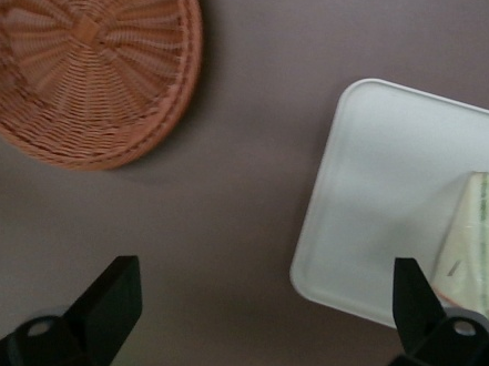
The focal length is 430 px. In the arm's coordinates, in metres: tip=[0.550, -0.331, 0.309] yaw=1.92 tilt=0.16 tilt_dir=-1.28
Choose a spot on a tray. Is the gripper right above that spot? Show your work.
Tray: at (404, 146)
Spot straight below the gripper: (335, 128)
Error right in the image ≈ 0.072 m
Error up in the image ≈ -0.019 m
Image right, in the arm's axes = (cos(yaw), sin(yaw)) = (cos(1.92), sin(1.92)) = (-0.342, 0.940)
Image up, in the arm's axes = (-sin(yaw), cos(yaw)) = (-0.940, -0.342)
Move = error right × image right + error up × image up = 0.072 × (-0.342, 0.940) + (-0.019) × (-0.940, -0.342) = (-0.007, 0.074) m
Target = tip + move = (0.550, -0.331) + (-0.007, 0.074) = (0.543, -0.257) m
Distance to move = √((-0.007)² + 0.074²) = 0.074 m
Lined up (within 0.02 m)? 0.074 ≥ 0.02, so no
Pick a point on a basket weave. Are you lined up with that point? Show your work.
Basket weave: at (73, 10)
Spot straight below the gripper: (335, 128)
Error right in the image ≈ -0.288 m
Error up in the image ≈ 0.132 m
Image right, in the arm's axes = (cos(yaw), sin(yaw)) = (cos(1.92), sin(1.92)) = (-0.342, 0.940)
Image up, in the arm's axes = (-sin(yaw), cos(yaw)) = (-0.940, -0.342)
Move = error right × image right + error up × image up = -0.288 × (-0.342, 0.940) + 0.132 × (-0.940, -0.342) = (-0.026, -0.316) m
Target = tip + move = (0.550, -0.331) + (-0.026, -0.316) = (0.524, -0.647) m
Distance to move = √((-0.026)² + (-0.316)²) = 0.317 m
Lined up (within 0.02 m)? 0.317 ≥ 0.02, so no
